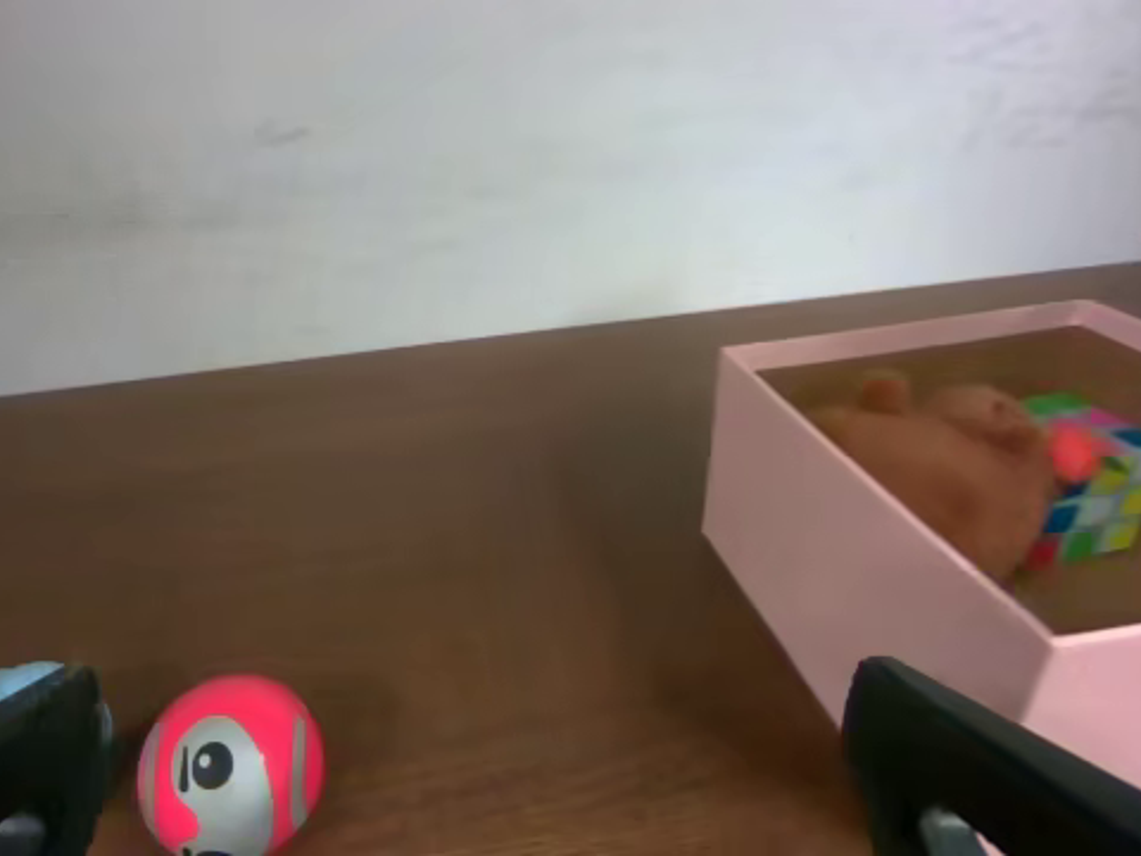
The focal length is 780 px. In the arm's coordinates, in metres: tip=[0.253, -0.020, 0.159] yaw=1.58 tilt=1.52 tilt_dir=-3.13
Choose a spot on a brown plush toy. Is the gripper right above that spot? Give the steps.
Brown plush toy: at (949, 450)
Spot straight below the gripper: below the image
Gap right in the image ≈ 0.176 m
Gap up in the image ≈ 0.190 m
Image right, in the arm's axes = (cos(yaw), sin(yaw)) = (cos(1.58), sin(1.58)) = (-0.009, 1.000)
Image up, in the arm's axes = (-sin(yaw), cos(yaw)) = (-1.000, -0.009)
Move = gap right × image right + gap up × image up = 0.176 × (-0.009, 1.000) + 0.190 × (-1.000, -0.009) = (-0.192, 0.174) m
Goal = tip + move = (0.253, -0.020) + (-0.192, 0.174) = (0.061, 0.154) m
Distance to move = √((-0.192)² + 0.174²) = 0.259 m
Lined up (within 0.02 m)? 0.259 ≥ 0.02, so no
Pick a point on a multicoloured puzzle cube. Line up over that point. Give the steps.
Multicoloured puzzle cube: at (1097, 514)
Spot straight below the gripper: below the image
Gap right in the image ≈ 0.262 m
Gap up in the image ≈ 0.211 m
Image right, in the arm's axes = (cos(yaw), sin(yaw)) = (cos(1.58), sin(1.58)) = (-0.009, 1.000)
Image up, in the arm's axes = (-sin(yaw), cos(yaw)) = (-1.000, -0.009)
Move = gap right × image right + gap up × image up = 0.262 × (-0.009, 1.000) + 0.211 × (-1.000, -0.009) = (-0.213, 0.260) m
Goal = tip + move = (0.253, -0.020) + (-0.213, 0.260) = (0.040, 0.240) m
Distance to move = √((-0.213)² + 0.260²) = 0.336 m
Lined up before the move (within 0.02 m)? 0.336 ≥ 0.02, so no
